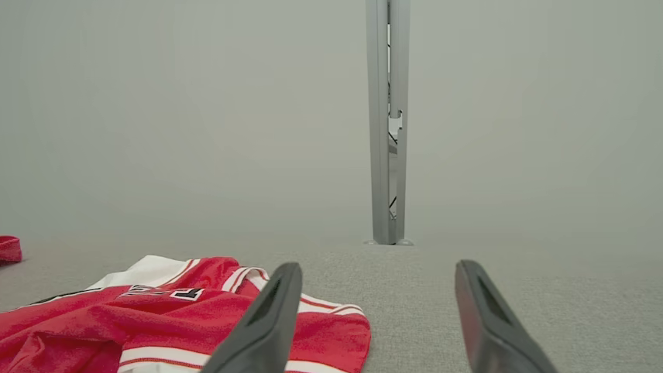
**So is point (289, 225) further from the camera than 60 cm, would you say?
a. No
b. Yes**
b. Yes

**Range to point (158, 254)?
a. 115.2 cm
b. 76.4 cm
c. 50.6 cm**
c. 50.6 cm

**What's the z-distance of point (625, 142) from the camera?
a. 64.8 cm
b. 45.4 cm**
a. 64.8 cm

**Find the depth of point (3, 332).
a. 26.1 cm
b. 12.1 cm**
a. 26.1 cm

